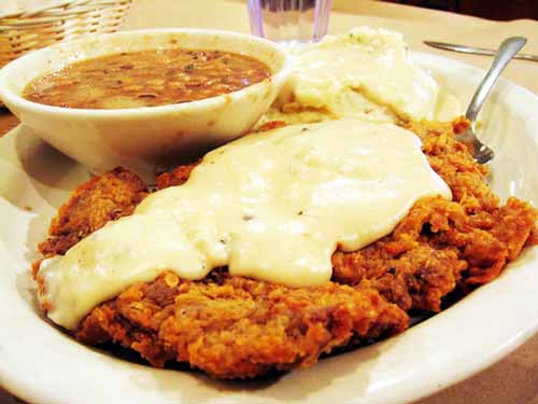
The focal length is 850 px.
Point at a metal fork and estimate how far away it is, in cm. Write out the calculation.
Pixel: (482, 95)
Opposite edges: (470, 153), (508, 38)
Size in pixels = √((508 − 470)² + (153 − 38)²) = 121 px
Physical size ≈ 7.8 cm
Distance from the camera = focal length × physical size / size in pixels = 850 × 7.8 / 121 = 54.8 cm
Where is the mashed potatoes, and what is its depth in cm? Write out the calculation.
Pixel: (357, 81)
Opposite edges: (282, 92), (433, 79)
Size in pixels = √((433 − 282)² + (92 − 79)²) = 152 px
Physical size ≈ 9.6 cm
Distance from the camera = focal length × physical size / size in pixels = 850 × 9.6 / 152 = 53.7 cm
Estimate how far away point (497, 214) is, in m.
0.417
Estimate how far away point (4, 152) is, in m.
0.516
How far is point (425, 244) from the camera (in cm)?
40.8
